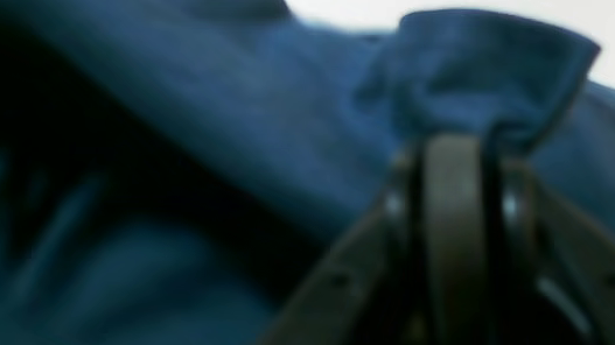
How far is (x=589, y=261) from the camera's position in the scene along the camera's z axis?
0.078 metres

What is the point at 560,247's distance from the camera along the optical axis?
0.271ft

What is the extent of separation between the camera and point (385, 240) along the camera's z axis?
9.2 centimetres

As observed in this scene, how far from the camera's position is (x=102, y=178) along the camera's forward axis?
0.223 meters

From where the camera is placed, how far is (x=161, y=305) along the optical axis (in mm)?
213
